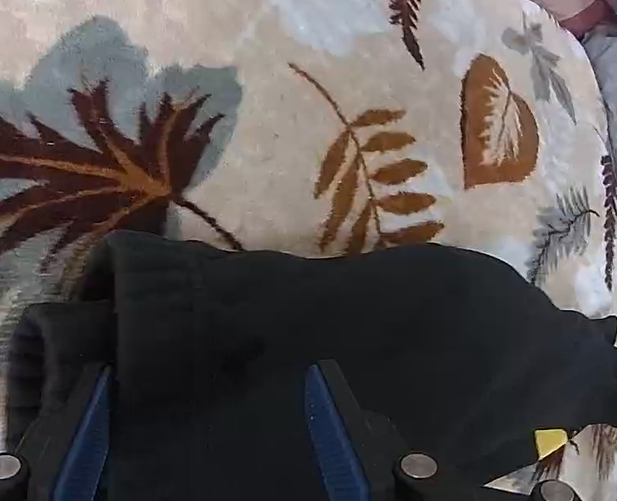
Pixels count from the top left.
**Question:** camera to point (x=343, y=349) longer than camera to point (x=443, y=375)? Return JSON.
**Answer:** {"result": false}

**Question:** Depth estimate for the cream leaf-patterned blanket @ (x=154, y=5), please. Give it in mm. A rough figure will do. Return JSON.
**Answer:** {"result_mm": 183}

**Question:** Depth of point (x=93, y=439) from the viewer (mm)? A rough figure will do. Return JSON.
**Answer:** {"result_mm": 86}

